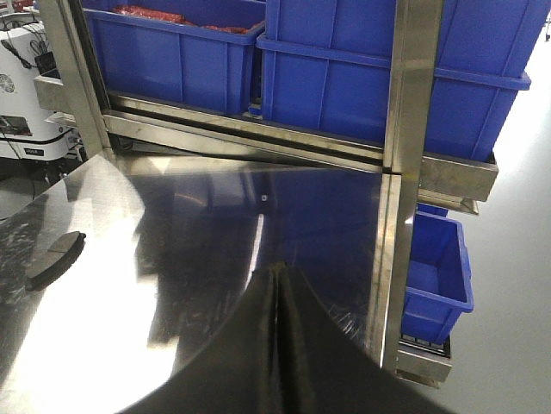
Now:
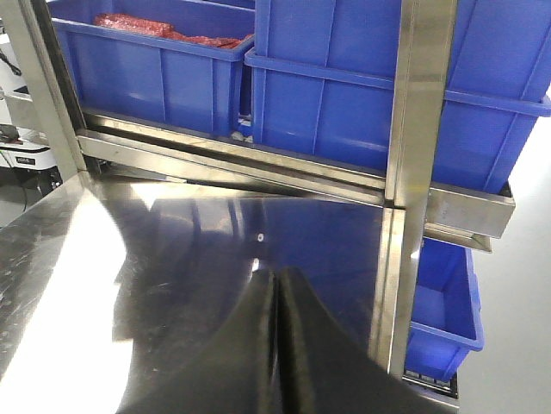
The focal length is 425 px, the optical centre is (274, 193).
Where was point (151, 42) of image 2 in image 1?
[171, 28]
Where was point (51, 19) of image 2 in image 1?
[80, 6]
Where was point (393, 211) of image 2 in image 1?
[390, 176]
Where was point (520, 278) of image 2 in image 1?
[509, 257]
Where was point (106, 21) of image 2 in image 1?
[123, 12]
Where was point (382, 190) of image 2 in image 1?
[381, 159]
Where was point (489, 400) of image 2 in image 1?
[480, 366]
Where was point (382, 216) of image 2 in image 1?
[381, 181]
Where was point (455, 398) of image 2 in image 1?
[449, 358]
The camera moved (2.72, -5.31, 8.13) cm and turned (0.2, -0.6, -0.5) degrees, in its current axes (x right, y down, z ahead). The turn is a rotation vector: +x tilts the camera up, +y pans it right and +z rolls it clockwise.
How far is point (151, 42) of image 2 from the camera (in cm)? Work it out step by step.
Match in image 1: (171, 28)
Lens distortion: small
Corrected for the turn = (171, 28) rotated by (-0.2, 0.6, 0.5) degrees = (177, 29)
Shift in x = 177 − 151 = 26 px
Pixels from centre = 177 − 274 = -97 px
Depth = (focal length × move right − pixels from centre × move ahead) / shift = (425 × 2.72 − (-97) × 8.13) / 26 = (1156 − (-788.61)) / 26 = 1944.61 / 26 = 74.8 cm
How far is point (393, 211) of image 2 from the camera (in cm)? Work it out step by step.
Match in image 1: (390, 176)
Lens distortion: small
Corrected for the turn = (390, 176) rotated by (-0.2, 0.6, 0.5) degrees = (395, 178)
Shift in y = 178 − 211 = -33 px
Pixels from centre = 178 − 193 = -15 px
Depth = (focal length × move down − pixels from centre × move ahead) / shift = (425 × (-5.31) − (-15) × 8.13) / (-33) = (-2256.75 − (-121.95)) / (-33) = -2134.8 / (-33) = 64.7 cm
